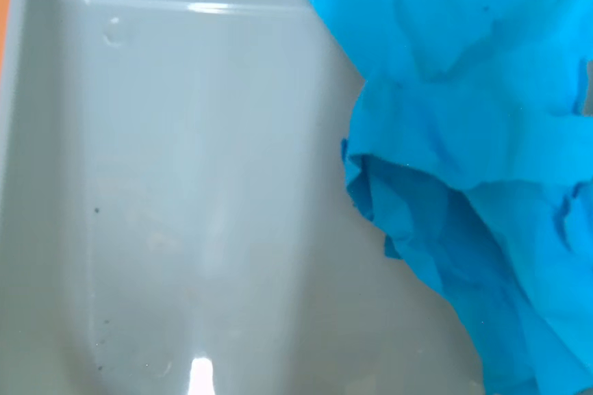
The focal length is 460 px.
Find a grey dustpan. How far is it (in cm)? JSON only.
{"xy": [178, 206], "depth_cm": 10.6}
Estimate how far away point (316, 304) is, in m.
0.104
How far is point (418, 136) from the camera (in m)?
0.090
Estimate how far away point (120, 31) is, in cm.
10.8
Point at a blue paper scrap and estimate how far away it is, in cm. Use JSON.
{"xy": [483, 168], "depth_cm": 8.6}
